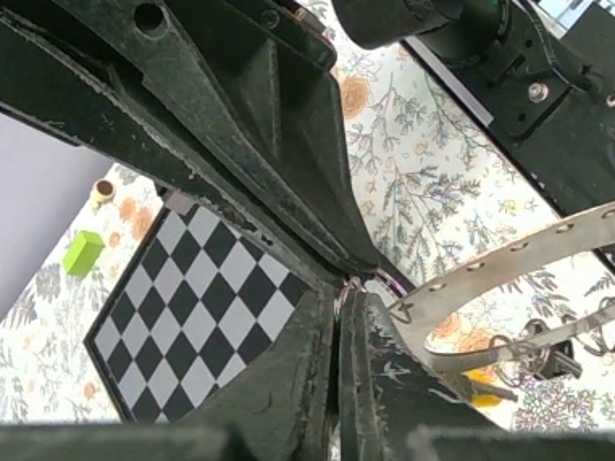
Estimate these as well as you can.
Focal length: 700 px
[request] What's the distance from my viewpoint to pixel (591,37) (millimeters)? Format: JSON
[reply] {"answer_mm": 469}
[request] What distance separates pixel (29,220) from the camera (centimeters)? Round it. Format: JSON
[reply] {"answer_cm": 90}
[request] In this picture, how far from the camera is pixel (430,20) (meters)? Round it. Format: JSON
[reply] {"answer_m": 0.43}
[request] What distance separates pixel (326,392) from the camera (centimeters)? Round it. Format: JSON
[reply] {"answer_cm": 9}
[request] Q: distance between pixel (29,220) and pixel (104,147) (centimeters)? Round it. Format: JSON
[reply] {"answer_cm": 78}
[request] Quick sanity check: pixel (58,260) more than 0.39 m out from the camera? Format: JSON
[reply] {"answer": true}
